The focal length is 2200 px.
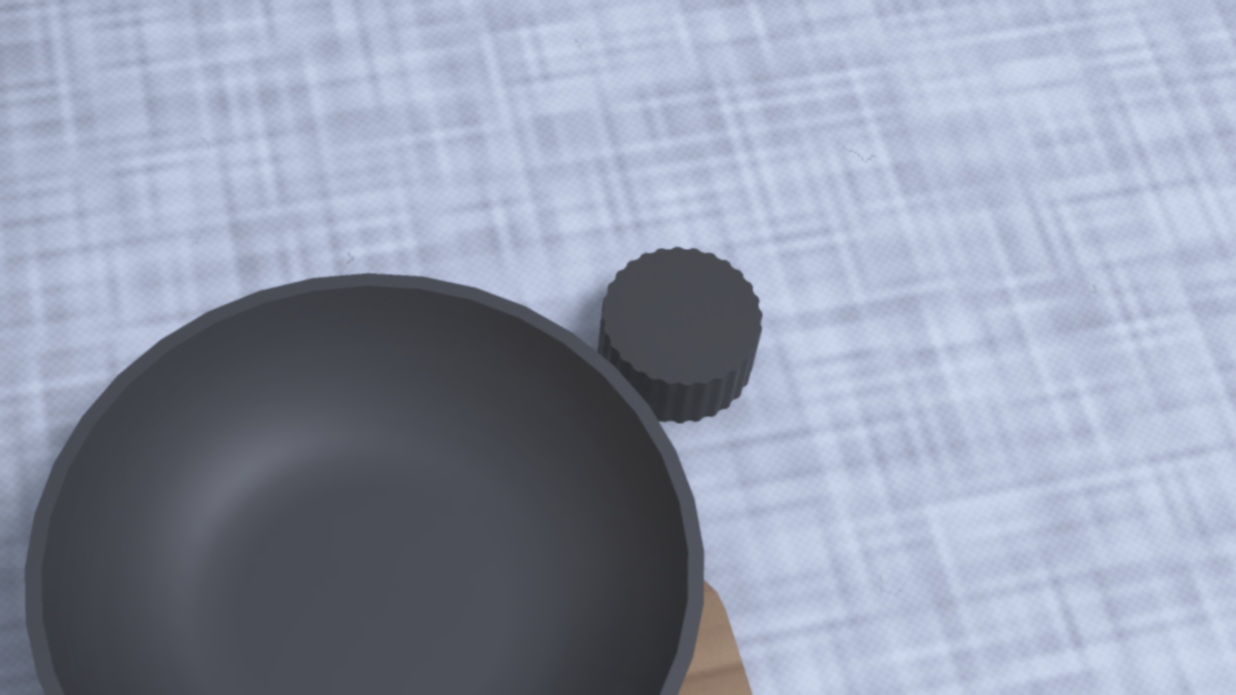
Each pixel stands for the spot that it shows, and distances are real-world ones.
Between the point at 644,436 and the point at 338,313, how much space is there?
66mm

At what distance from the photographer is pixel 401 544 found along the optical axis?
0.430 m

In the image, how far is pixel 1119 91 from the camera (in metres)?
0.507

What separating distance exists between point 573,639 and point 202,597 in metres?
0.072

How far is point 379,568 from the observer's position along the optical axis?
0.427m

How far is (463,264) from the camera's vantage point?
1.546 feet

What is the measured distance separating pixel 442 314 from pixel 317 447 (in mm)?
37

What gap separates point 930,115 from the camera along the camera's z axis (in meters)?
0.500

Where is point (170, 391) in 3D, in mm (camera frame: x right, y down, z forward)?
(-87, 9, 425)

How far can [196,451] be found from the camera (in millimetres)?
429

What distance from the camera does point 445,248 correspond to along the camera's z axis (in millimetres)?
473

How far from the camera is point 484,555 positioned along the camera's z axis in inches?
16.92

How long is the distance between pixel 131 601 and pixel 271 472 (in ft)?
0.128

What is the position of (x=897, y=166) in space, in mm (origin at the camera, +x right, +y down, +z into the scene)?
(63, -41, 492)

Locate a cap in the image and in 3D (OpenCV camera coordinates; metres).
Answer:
(682,331), at (0.013, -0.003, 0.447)

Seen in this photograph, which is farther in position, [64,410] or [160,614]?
[64,410]

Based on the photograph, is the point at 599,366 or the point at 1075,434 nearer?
the point at 599,366

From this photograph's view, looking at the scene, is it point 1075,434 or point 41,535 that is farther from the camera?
point 1075,434
